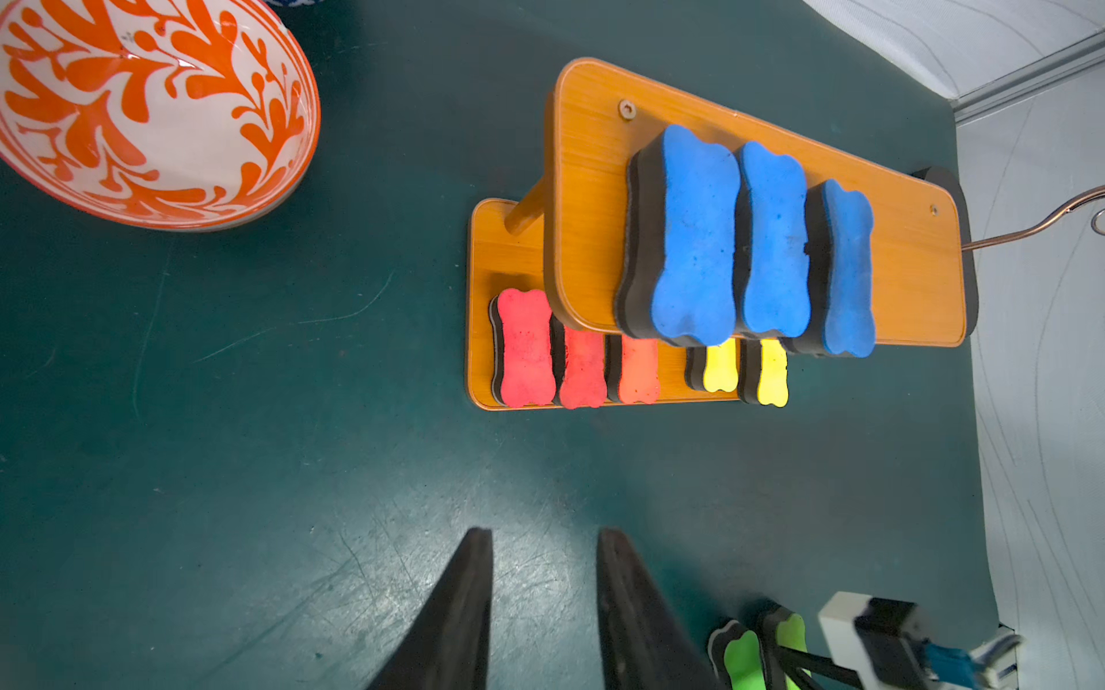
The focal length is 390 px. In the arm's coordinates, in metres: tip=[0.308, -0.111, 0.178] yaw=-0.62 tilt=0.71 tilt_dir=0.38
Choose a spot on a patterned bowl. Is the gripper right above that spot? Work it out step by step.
Patterned bowl: pixel (159, 104)
Going straight down, the gripper lands at: (437, 447)
Error right in the image ≈ -0.140 m
Error up in the image ≈ 0.167 m
Image right, in the arm's axes = (cos(yaw), sin(yaw)) = (cos(-0.62), sin(-0.62)) = (0.814, -0.581)
Image up, in the arm's axes = (-sin(yaw), cos(yaw)) = (0.581, 0.814)
Move = error right · image right + error up · image up = -0.140 · (0.814, -0.581) + 0.167 · (0.581, 0.814) = (-0.017, 0.217) m
New position = tip + move = (0.308, -0.111) + (-0.017, 0.217) = (0.291, 0.106) m
Length of the move = √((-0.017)² + 0.217²) = 0.218 m
Lined up (within 0.02 m)? 0.218 ≥ 0.02, so no
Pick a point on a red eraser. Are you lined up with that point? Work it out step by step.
Red eraser: pixel (524, 384)
Going straight down, the gripper lands at: (437, 447)
Error right in the image ≈ 0.047 m
Error up in the image ≈ 0.037 m
Image right, in the arm's axes = (cos(yaw), sin(yaw)) = (cos(-0.62), sin(-0.62)) = (0.814, -0.581)
Image up, in the arm's axes = (-sin(yaw), cos(yaw)) = (0.581, 0.814)
Move = error right · image right + error up · image up = 0.047 · (0.814, -0.581) + 0.037 · (0.581, 0.814) = (0.060, 0.003) m
New position = tip + move = (0.308, -0.111) + (0.060, 0.003) = (0.368, -0.108) m
Length of the move = √(0.060² + 0.003²) = 0.060 m
Lined up (within 0.02 m)? 0.060 ≥ 0.02, so no
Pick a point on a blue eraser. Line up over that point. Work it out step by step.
Blue eraser: pixel (773, 291)
Going straight down, the gripper lands at: (437, 447)
Error right in the image ≈ 0.095 m
Error up in the image ≈ 0.070 m
Image right, in the arm's axes = (cos(yaw), sin(yaw)) = (cos(-0.62), sin(-0.62)) = (0.814, -0.581)
Image up, in the arm's axes = (-sin(yaw), cos(yaw)) = (0.581, 0.814)
Move = error right · image right + error up · image up = 0.095 · (0.814, -0.581) + 0.070 · (0.581, 0.814) = (0.118, 0.002) m
New position = tip + move = (0.308, -0.111) + (0.118, 0.002) = (0.426, -0.109) m
Length of the move = √(0.118² + 0.002²) = 0.118 m
Lined up to begin with (within 0.02 m)? 0.118 ≥ 0.02, so no
